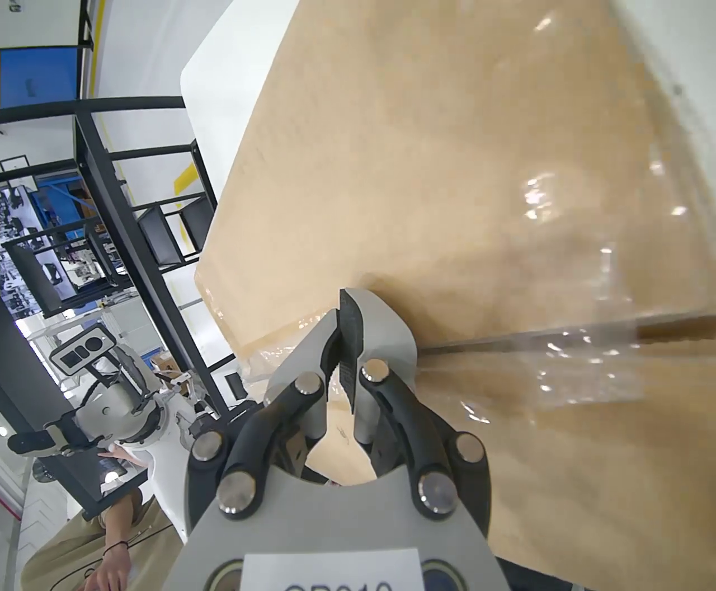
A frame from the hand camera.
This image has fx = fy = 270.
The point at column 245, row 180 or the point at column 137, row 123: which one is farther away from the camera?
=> point at column 137, row 123
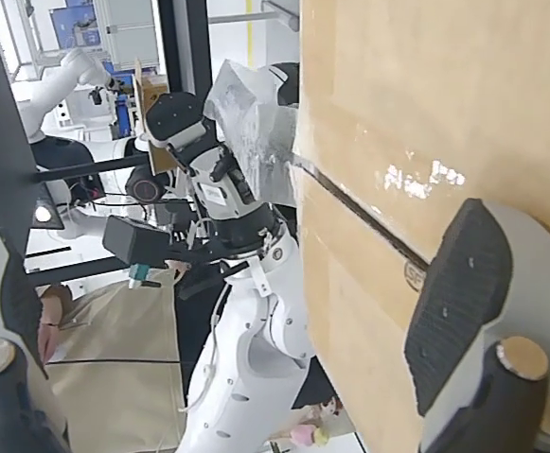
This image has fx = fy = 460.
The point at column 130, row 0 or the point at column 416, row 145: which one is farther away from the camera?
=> point at column 130, row 0
